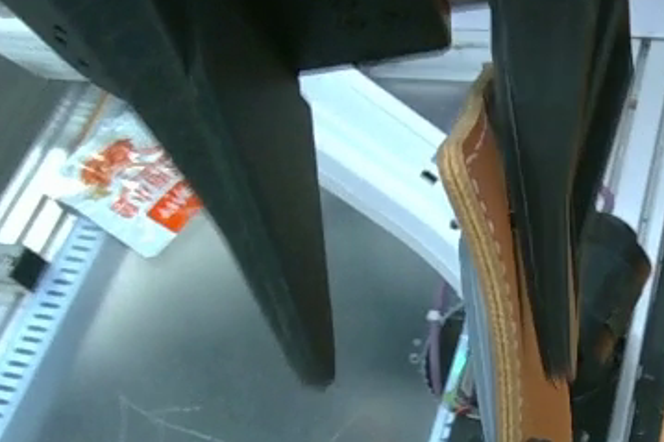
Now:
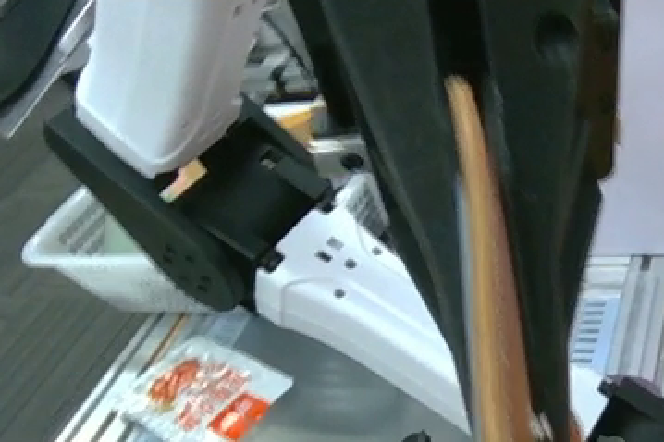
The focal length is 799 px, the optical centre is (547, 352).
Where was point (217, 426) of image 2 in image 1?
[157, 214]
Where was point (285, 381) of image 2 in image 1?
hidden
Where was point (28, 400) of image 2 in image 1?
out of view
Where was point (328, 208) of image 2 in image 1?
out of view
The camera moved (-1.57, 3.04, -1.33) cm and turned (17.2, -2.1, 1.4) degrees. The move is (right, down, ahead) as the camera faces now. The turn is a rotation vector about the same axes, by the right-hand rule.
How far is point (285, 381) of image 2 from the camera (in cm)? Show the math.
Same point in image 1: hidden, so can't triangulate
Depth by eye: about 71.3 cm
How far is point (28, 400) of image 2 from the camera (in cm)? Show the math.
Same point in image 1: out of view, so can't triangulate
Depth by eye: about 208.1 cm
